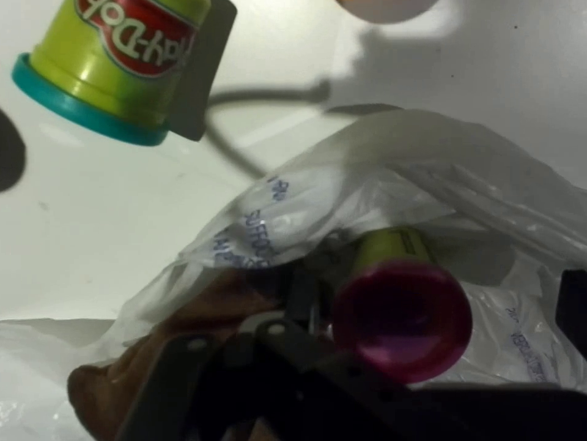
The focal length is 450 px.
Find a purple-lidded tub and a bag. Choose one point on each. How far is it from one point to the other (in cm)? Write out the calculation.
Purple-lidded tub: pixel (402, 313), depth ~ 16.6 cm
Bag: pixel (499, 165), depth ~ 15.1 cm
Offset in the image plane ~ 6.1 cm
Depth offset = 16.6 - 15.1 = 1.5 cm
Total distance = sqrt(offset in the image plane**2 + depth offset**2) = sqrt(6.1**2 + 1.5**2) = 6.3 cm
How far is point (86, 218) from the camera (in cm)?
21.1
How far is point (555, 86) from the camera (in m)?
0.182
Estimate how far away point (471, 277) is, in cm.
20.7
